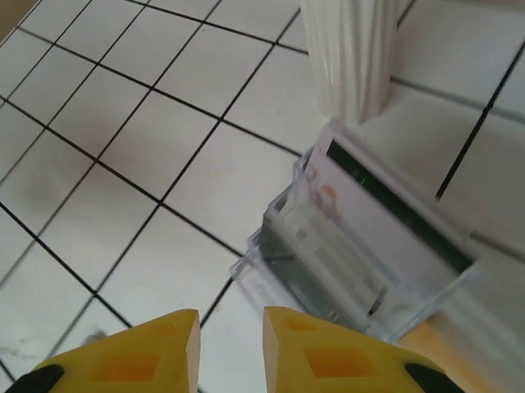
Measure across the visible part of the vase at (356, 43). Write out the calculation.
Real span ≈ 5.5 cm
Edges: (308, 43), (393, 43)
Span in the image = 393 − 308 = 85 px
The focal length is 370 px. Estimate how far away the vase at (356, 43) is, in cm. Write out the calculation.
Distance from the camera = focal length × real span ÷ span in the image = 370 × 5.5 ÷ 85 = 23.9 cm
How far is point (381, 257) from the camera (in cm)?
19.2
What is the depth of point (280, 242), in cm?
22.3
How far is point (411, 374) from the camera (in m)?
0.059
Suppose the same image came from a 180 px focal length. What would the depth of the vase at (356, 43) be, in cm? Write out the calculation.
Distance from the camera = focal length × real span ÷ span in the image = 180 × 5.5 ÷ 85 = 11.6 cm
